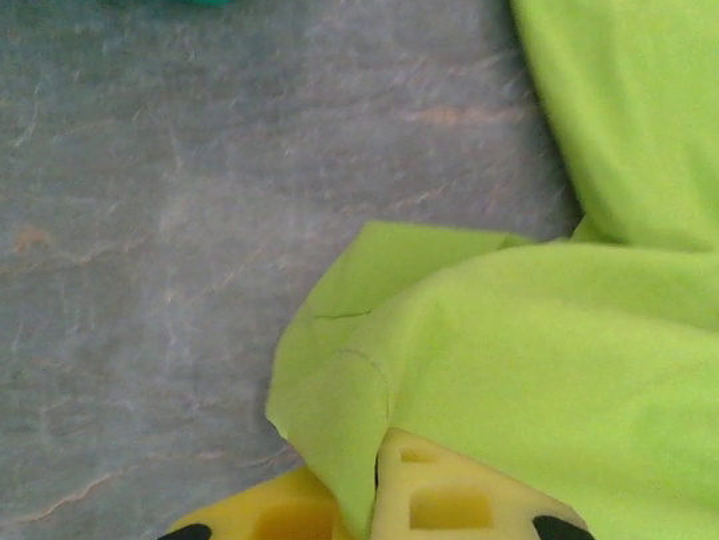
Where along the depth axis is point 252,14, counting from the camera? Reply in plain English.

That's 309 mm.

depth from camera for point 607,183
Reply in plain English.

I'd say 293 mm.

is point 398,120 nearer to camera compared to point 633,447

no

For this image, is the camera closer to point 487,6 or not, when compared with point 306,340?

no

